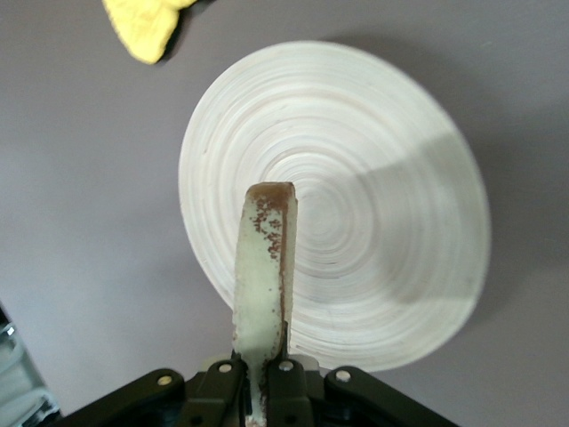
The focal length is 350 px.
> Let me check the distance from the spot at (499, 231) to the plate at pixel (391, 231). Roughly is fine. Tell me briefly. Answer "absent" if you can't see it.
80 millimeters or so.
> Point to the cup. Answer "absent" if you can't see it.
absent
